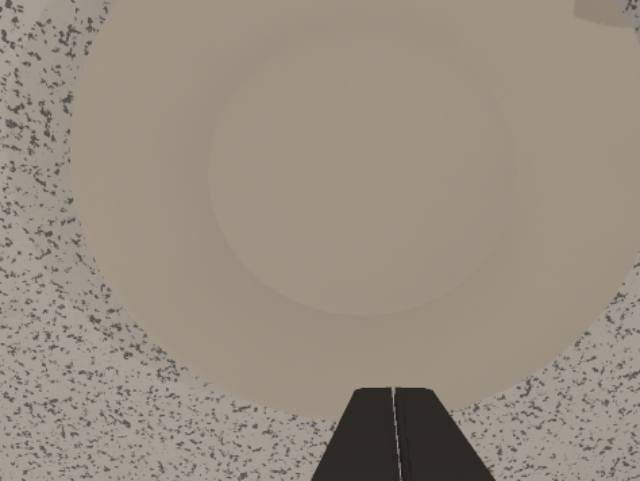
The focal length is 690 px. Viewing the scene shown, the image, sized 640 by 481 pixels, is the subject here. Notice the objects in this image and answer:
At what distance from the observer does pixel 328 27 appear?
165 mm

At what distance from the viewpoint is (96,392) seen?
0.230 metres

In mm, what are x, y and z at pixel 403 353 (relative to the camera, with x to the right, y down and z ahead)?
(25, 34, 203)

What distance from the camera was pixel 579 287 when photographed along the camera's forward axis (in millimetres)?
185

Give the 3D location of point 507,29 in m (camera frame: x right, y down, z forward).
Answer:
(0.043, -0.048, 0.157)

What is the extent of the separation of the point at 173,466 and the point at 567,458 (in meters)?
0.138

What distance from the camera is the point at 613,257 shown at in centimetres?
17.9

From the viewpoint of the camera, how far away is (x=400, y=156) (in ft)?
0.590

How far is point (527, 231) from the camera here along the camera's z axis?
7.29 inches

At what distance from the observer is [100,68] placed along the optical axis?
16.3cm

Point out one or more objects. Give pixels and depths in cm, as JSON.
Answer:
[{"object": "plate", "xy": [365, 161], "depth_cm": 18.1}]

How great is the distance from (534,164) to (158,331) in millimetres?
113

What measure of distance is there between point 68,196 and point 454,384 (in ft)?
0.406

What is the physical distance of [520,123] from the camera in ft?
0.566
